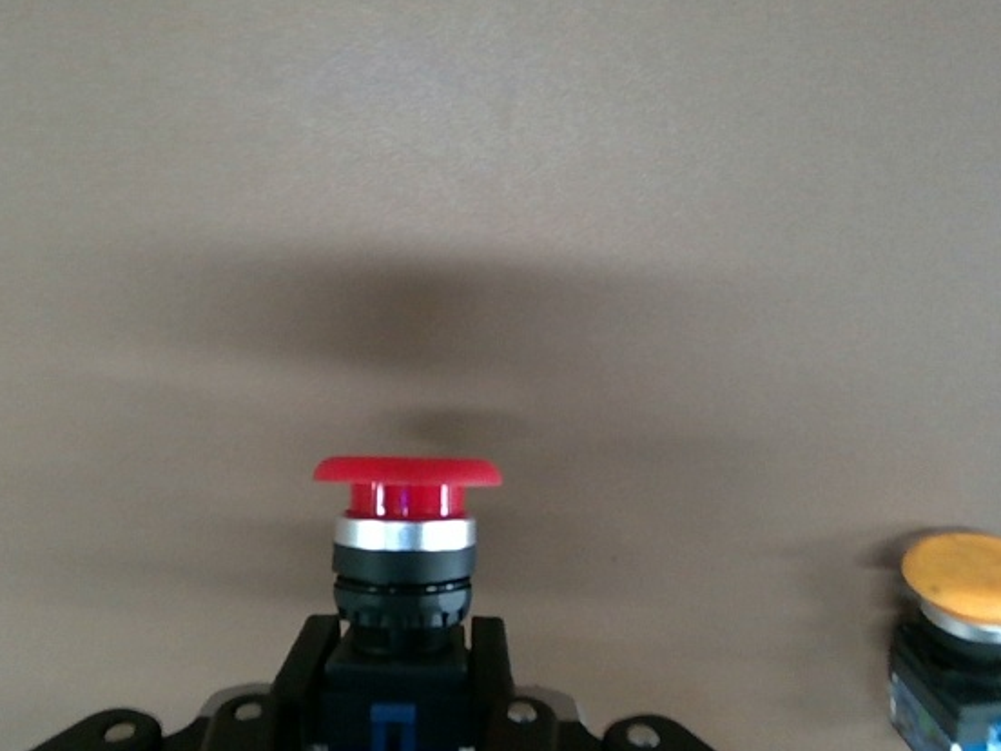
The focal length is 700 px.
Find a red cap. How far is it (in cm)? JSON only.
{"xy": [396, 488], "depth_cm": 14.0}
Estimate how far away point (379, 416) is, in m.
0.22
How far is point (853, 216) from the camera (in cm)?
20.4
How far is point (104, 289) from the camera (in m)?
0.21
